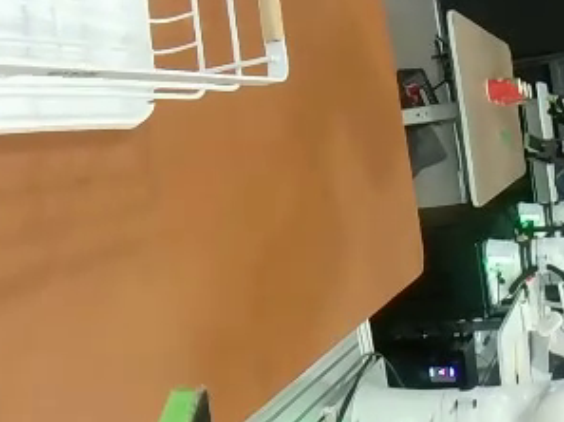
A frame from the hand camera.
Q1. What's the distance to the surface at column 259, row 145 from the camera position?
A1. 72.3 centimeters

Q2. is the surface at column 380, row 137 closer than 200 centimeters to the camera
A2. yes

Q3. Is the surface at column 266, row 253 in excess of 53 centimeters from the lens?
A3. yes

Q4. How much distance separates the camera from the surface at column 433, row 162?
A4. 246.4 centimeters

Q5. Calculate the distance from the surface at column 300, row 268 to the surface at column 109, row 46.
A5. 35.6 centimeters

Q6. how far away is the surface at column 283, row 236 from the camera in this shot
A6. 75.0 centimeters

